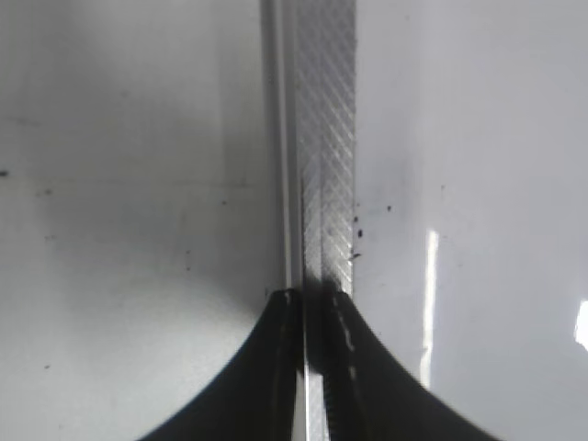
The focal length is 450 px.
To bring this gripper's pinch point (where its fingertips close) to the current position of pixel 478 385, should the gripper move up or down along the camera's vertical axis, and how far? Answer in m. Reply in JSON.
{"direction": "down", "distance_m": 0.027}

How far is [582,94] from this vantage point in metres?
0.148

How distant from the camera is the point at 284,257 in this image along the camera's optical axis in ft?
0.396

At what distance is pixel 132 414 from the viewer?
0.119 metres

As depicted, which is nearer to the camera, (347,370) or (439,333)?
(347,370)

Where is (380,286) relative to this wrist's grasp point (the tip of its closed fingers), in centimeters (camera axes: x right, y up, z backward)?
(2.3, 1.2, -1.3)

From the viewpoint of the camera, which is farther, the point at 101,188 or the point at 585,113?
the point at 585,113

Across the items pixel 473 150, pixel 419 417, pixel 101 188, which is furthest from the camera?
pixel 473 150

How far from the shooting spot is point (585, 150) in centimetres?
15.1

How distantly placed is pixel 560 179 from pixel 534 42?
0.045 meters

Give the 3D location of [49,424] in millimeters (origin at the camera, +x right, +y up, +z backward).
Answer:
(-60, -54, -112)

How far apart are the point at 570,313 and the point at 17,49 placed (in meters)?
0.189

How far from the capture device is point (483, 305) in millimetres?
151

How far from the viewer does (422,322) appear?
142 millimetres

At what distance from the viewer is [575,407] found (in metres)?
0.183

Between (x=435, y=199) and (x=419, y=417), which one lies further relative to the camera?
(x=435, y=199)

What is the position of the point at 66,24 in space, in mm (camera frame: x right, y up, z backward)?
(-48, 38, -97)

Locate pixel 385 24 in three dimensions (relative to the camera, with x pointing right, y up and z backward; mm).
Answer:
(24, 48, -121)

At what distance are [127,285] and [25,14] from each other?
0.208 ft

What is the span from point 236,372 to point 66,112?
0.219 ft

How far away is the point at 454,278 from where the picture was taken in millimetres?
143

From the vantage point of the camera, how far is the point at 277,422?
6.5cm

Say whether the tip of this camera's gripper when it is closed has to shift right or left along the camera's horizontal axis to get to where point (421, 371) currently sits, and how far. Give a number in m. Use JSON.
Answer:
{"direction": "right", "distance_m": 0.038}

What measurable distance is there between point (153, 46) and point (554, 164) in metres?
0.127

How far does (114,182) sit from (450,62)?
96 mm

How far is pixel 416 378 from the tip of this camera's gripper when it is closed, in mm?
50

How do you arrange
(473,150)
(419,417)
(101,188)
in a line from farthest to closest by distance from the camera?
(473,150), (101,188), (419,417)
